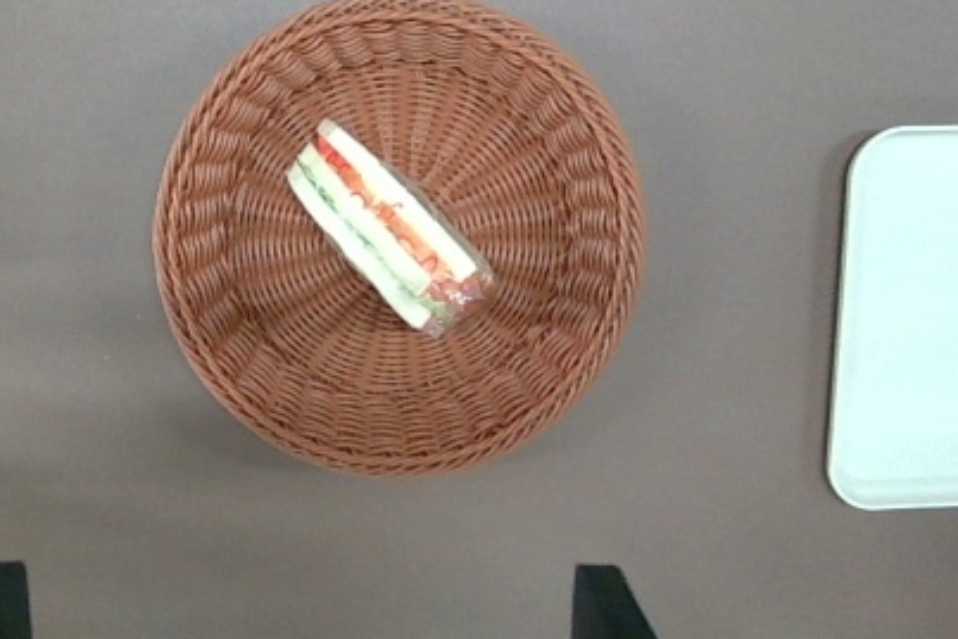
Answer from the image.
- Would you be wrong to say the basket near (229,293) is in neither the centre nor the left of the picture?
- yes
- Is less or more of the basket near (229,293) found on the photo's right half than on its left half?
- less
